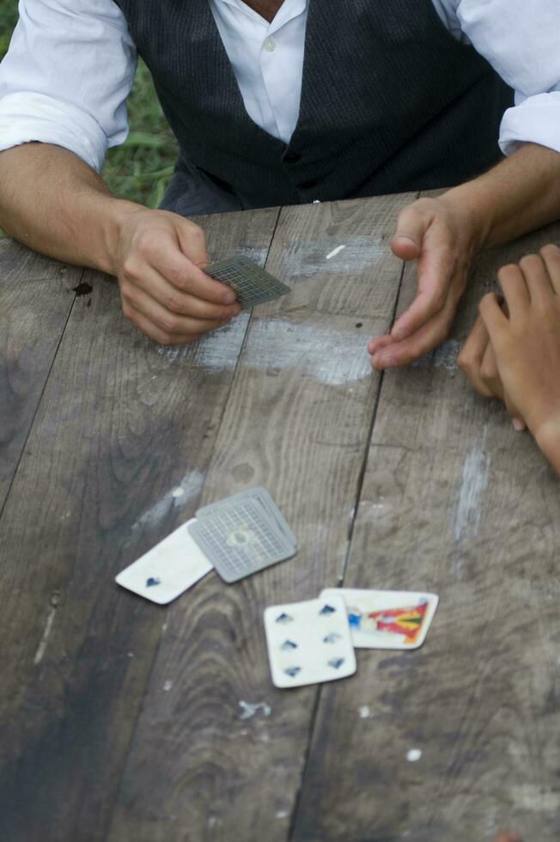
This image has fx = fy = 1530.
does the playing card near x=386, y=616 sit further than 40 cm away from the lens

yes

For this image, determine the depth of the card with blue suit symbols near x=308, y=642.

~103.3 cm

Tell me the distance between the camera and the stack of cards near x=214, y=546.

~111.3 cm

